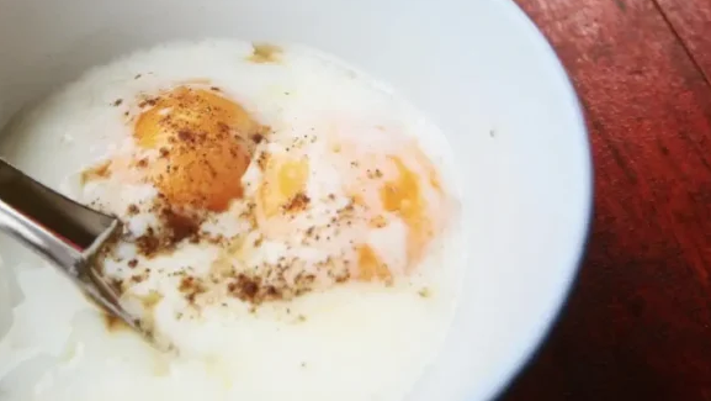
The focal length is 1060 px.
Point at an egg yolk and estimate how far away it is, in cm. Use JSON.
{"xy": [366, 196], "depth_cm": 23.0}
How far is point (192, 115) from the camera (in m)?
0.24
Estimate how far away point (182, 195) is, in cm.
23.4
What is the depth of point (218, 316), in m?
0.21
